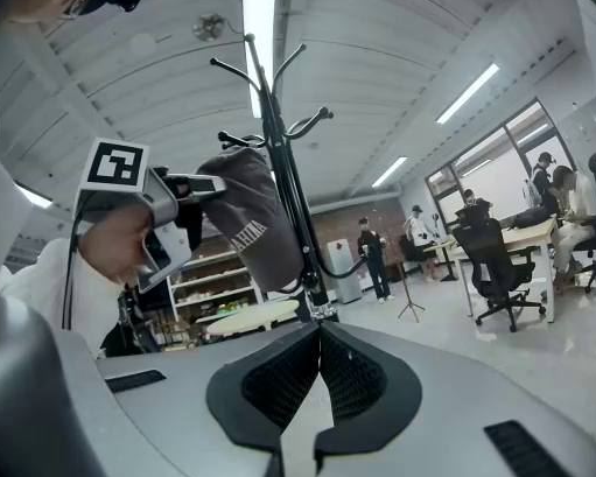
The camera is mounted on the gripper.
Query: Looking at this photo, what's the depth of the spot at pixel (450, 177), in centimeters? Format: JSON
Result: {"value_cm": 308.5}
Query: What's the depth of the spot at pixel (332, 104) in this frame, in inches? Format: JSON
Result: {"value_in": 71.2}
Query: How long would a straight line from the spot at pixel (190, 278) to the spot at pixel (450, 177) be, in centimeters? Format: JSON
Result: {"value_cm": 649.0}
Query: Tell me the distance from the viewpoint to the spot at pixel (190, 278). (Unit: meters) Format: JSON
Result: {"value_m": 3.763}
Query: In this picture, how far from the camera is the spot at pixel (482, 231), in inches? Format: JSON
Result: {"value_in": 35.3}
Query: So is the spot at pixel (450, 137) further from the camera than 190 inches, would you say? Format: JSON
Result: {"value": false}
